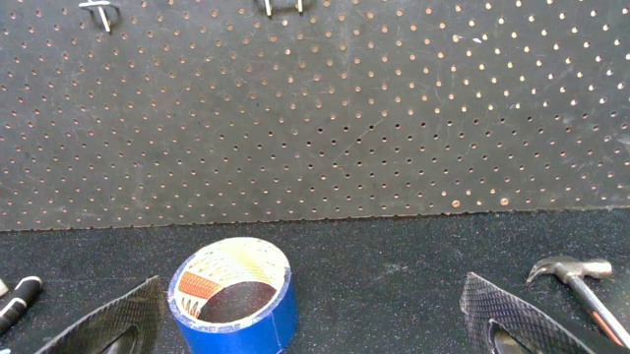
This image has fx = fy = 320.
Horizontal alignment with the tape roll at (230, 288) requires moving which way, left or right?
left
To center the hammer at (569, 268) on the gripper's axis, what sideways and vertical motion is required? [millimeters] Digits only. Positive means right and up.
214, -120
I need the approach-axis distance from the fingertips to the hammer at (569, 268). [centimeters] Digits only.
13.3
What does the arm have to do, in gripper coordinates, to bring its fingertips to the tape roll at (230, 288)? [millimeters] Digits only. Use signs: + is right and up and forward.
-82, -164, 147
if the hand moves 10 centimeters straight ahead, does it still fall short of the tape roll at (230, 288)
Yes
